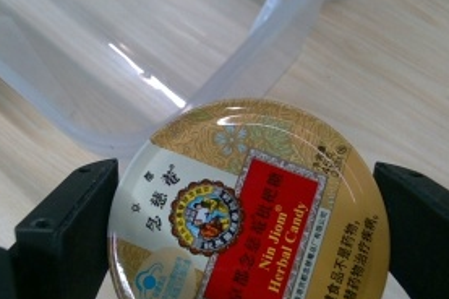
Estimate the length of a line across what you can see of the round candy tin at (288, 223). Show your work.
True size ≈ 5.8 cm
Endpoints: (111, 223), (386, 223)
Size in the image = 386 - 111 = 275 px
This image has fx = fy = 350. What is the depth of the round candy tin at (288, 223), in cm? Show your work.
Depth = focal length * true size / size in the image = 350 * 5.8 / 275 = 7.4 cm
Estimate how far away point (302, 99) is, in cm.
25.1
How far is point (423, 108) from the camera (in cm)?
25.1
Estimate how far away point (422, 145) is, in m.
0.241
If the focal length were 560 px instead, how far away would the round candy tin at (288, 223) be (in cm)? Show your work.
Depth = focal length * true size / size in the image = 560 * 5.8 / 275 = 11.8 cm
